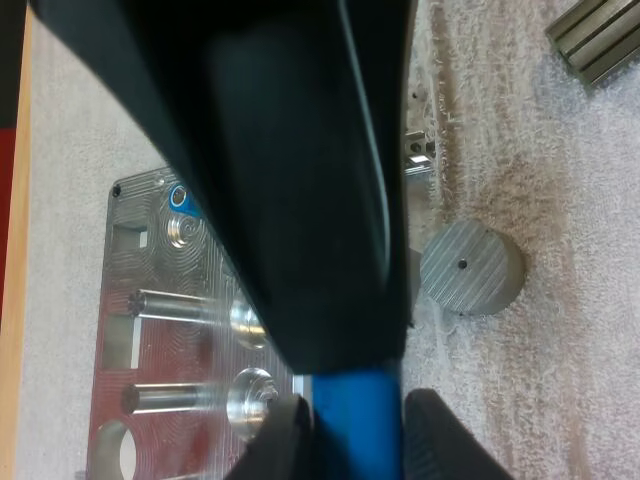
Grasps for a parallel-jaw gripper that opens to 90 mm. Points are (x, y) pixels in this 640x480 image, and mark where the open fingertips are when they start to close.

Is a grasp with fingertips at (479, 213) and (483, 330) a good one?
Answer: Yes

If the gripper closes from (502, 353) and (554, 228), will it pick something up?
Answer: No

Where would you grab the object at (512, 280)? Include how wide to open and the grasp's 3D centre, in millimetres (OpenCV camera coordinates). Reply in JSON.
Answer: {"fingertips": [[452, 329], [500, 212]], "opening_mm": 71, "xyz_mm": [81, 11, 342]}

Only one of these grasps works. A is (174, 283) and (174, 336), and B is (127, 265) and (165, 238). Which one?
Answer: A

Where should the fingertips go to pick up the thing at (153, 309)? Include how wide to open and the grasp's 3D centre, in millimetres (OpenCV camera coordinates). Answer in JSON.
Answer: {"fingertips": [[174, 350], [177, 268]], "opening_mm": 51, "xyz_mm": [-98, 36, 384]}

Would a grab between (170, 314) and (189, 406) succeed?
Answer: No

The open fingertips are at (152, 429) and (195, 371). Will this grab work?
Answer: Yes

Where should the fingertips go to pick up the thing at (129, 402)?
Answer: [[169, 431], [172, 366]]

